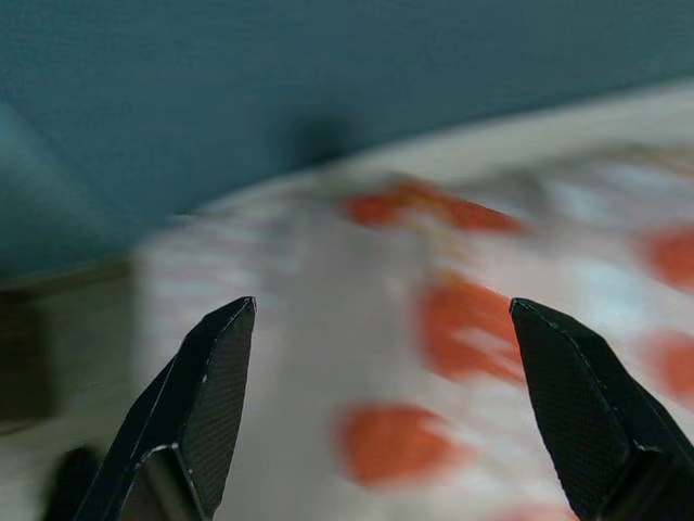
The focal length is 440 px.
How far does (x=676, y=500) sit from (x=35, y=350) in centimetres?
103.3

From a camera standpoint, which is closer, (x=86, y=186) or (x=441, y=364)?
(x=441, y=364)

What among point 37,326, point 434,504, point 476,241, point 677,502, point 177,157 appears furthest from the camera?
point 37,326

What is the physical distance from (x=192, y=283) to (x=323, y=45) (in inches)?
7.02

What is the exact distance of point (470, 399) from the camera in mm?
179

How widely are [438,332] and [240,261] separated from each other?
0.124m

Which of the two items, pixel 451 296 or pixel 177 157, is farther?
pixel 177 157

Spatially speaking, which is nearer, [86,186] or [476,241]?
[476,241]

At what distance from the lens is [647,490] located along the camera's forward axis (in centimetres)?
6.8

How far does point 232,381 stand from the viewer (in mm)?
93

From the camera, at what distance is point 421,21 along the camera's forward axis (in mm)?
301

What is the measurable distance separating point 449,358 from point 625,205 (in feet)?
0.543

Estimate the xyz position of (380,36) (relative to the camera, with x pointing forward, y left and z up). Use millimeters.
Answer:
(303, -22, 149)

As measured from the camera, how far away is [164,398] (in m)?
0.073

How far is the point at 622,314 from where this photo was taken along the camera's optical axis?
20.8 cm

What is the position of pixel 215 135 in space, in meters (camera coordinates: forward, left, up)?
(0.340, 0.102, 0.091)

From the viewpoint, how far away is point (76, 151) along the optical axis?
315 millimetres

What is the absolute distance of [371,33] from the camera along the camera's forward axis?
0.298 m

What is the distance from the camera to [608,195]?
0.899 feet

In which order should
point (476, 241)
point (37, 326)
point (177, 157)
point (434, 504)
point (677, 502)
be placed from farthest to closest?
point (37, 326)
point (177, 157)
point (476, 241)
point (434, 504)
point (677, 502)

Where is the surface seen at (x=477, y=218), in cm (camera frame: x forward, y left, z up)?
(24.9, -7.4, 1.9)

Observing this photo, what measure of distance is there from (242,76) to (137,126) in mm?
84

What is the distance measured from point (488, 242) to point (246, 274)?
5.28 inches
